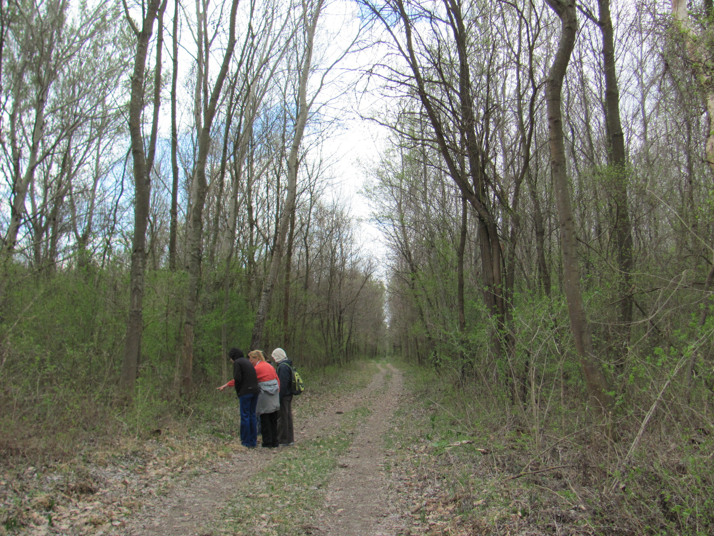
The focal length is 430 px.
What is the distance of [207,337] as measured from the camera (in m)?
12.5

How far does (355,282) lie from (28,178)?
25.6m

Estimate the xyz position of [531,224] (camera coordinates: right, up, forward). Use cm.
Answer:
(490, 122, 1203)

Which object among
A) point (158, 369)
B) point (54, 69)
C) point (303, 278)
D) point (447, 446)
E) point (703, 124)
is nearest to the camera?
point (447, 446)

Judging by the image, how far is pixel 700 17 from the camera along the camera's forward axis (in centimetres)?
591

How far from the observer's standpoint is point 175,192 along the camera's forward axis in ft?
42.4

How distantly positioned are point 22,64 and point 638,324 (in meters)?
16.1

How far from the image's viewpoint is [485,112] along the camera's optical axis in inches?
350

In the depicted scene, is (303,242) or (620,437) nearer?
(620,437)

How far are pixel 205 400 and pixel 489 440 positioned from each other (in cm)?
731

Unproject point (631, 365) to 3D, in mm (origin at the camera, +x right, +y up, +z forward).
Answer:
(3229, -1148, 5035)

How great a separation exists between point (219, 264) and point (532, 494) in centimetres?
1136

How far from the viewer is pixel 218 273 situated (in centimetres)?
1330

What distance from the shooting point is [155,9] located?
8.52 metres

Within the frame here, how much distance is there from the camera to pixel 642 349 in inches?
261

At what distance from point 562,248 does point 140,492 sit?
5.83 metres

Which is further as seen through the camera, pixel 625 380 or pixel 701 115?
pixel 701 115

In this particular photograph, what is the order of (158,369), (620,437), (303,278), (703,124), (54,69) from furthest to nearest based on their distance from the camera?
(303,278)
(54,69)
(158,369)
(703,124)
(620,437)

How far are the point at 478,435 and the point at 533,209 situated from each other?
6.36m

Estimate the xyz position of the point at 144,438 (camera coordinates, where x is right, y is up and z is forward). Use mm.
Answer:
(-3388, -2720, 6812)

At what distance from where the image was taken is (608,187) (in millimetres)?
7914

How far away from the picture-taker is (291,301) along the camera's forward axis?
878 inches

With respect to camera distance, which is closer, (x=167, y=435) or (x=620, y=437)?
(x=620, y=437)
